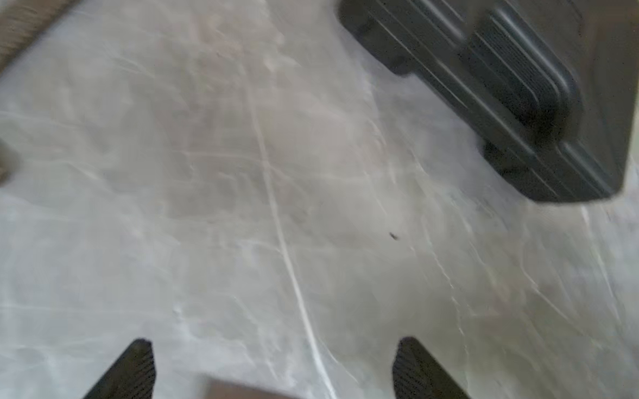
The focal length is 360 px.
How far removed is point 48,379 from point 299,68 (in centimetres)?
20.6

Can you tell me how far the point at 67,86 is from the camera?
16.7cm

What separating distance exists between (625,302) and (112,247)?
1.467ft

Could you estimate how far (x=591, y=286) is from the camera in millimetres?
370

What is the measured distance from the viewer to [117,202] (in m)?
0.177

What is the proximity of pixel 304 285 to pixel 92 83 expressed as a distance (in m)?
0.160

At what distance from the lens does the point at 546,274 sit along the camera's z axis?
1.118 ft

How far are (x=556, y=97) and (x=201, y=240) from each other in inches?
10.08

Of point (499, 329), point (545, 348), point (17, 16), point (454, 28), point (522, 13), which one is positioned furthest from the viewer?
point (545, 348)

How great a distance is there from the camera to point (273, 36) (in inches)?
8.95

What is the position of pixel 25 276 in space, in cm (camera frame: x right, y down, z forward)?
(-13.5, 3.3, 15.7)

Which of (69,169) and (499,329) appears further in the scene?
(499,329)

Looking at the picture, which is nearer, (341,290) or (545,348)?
(341,290)

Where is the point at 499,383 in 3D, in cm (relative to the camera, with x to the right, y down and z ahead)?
(12.7, 12.2, 30.1)

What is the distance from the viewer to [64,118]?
0.166 meters

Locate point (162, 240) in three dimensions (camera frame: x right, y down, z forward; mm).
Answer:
(-83, 20, 187)

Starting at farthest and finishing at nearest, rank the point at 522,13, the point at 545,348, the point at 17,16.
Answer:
the point at 545,348
the point at 522,13
the point at 17,16

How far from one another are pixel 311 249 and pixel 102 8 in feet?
0.581

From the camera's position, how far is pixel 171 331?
0.617 ft

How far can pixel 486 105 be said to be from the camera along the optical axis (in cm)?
25.7

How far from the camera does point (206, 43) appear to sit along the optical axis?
8.06 inches

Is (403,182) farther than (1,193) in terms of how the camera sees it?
Yes

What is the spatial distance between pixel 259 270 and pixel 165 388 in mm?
71
